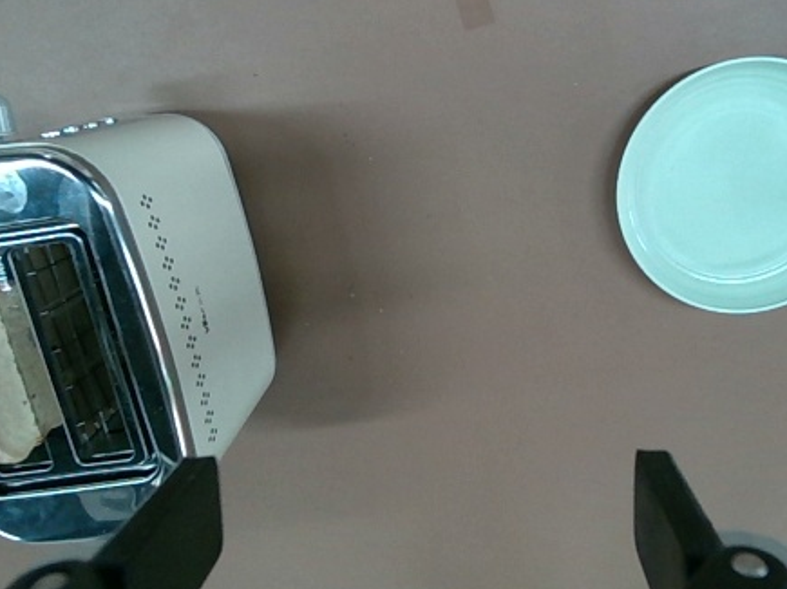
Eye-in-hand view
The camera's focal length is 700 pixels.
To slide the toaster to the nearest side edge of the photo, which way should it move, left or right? Left
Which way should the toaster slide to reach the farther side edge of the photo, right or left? Right
